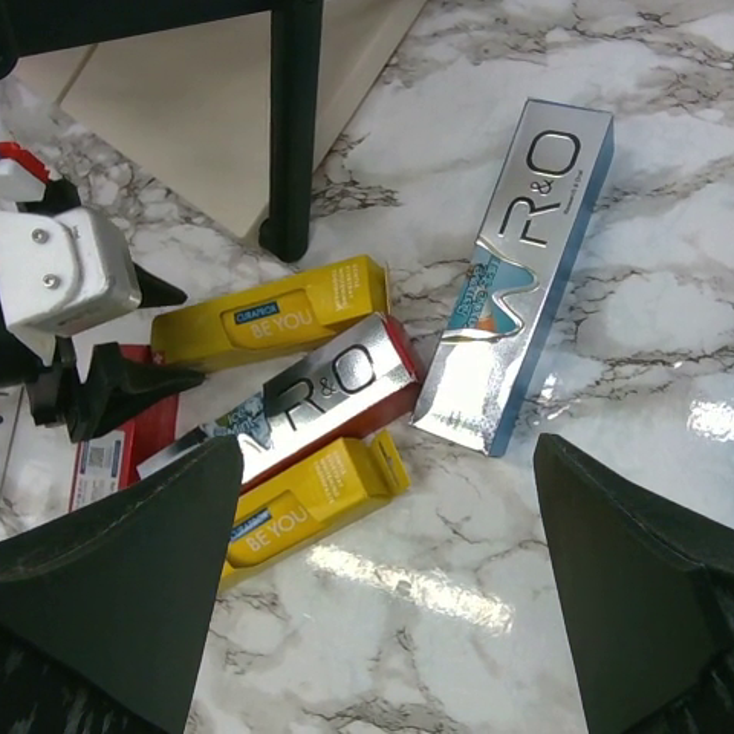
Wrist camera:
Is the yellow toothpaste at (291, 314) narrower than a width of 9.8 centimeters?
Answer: Yes.
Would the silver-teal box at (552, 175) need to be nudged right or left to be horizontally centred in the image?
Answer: Left.
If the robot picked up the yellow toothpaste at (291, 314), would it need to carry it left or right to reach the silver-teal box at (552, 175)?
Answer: Right.
